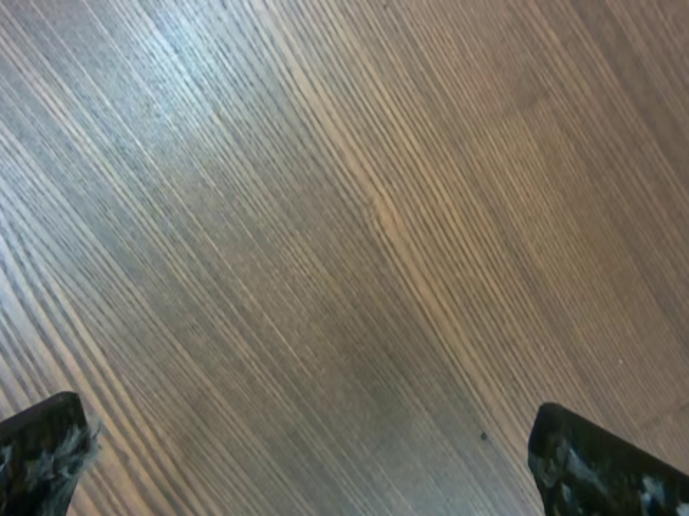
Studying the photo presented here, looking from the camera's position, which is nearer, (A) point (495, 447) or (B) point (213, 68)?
(B) point (213, 68)

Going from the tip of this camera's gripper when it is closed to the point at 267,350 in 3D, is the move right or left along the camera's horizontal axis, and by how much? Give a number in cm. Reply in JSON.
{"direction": "left", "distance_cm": 2.6}

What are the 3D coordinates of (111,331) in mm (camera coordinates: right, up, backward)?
(-95, -30, -184)

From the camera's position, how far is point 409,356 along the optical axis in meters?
0.21

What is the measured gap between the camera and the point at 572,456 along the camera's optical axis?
0.08m

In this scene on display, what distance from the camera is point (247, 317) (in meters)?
0.19

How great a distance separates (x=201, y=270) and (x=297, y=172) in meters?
0.06

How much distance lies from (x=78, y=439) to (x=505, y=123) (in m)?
0.20

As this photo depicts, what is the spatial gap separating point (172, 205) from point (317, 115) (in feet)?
0.23

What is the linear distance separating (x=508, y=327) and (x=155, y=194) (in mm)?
165

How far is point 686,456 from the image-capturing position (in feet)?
0.78

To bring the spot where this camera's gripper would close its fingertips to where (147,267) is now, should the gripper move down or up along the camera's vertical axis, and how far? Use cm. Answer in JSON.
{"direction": "up", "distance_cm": 3.0}

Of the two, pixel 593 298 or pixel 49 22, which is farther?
pixel 593 298

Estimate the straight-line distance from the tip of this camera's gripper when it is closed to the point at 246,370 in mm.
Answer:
107

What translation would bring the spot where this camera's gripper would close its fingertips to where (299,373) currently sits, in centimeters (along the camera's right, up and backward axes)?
(-1.3, -1.6, -10.4)

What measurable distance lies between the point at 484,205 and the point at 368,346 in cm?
8.1

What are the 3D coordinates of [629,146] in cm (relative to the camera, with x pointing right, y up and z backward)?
(13.2, 5.2, -22.3)

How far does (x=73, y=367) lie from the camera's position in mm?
182

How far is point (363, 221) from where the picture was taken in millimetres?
201

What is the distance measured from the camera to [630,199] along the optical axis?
0.736 ft

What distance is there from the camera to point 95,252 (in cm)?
18.1

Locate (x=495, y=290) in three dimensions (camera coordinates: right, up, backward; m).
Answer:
(0.068, -0.015, -0.214)

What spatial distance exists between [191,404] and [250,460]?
0.116ft

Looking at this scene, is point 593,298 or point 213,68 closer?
point 213,68

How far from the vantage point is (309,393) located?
200mm
